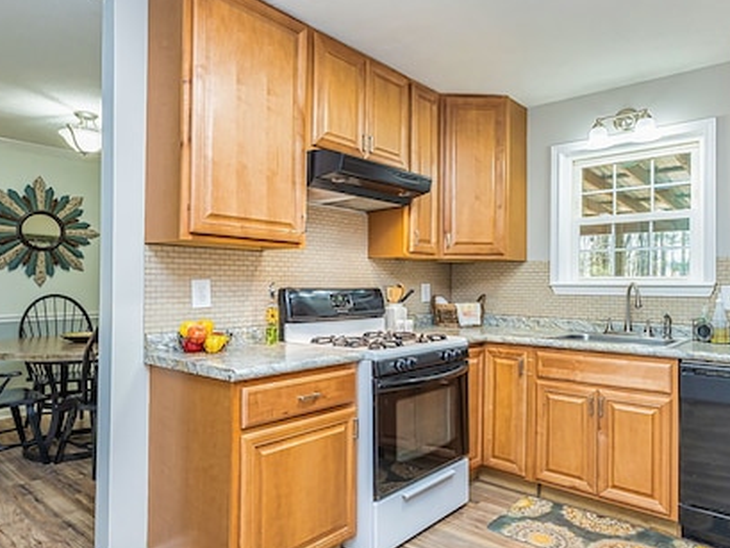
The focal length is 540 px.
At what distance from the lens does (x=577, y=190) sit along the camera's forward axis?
3.38m

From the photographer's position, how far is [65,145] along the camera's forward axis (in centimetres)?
464

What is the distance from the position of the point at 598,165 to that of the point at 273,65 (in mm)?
2088

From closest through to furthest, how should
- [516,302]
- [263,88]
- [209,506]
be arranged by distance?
1. [209,506]
2. [263,88]
3. [516,302]

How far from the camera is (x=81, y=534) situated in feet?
7.94

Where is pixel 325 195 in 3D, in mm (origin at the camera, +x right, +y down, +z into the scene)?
(-192, -389, 2690)

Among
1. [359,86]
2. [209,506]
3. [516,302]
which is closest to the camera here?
[209,506]

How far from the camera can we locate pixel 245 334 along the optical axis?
8.37 feet

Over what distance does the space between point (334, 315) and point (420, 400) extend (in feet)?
2.26

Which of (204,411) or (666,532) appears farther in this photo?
(666,532)

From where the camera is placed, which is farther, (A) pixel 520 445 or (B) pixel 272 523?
(A) pixel 520 445

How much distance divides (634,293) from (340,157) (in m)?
1.88

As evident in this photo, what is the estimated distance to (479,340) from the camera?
9.58ft

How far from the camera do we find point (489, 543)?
7.63 ft

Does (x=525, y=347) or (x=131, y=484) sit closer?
(x=131, y=484)

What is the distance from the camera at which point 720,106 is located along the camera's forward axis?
2790mm

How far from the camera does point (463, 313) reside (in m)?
3.44

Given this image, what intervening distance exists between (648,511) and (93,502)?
2.72m

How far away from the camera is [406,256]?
315cm

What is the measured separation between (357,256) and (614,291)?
1.52 meters

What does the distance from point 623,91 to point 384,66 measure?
142cm

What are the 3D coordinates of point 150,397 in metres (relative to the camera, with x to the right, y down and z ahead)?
(-0.85, 0.49, 2.15)

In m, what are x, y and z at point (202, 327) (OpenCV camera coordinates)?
(-0.65, 0.22, 2.17)
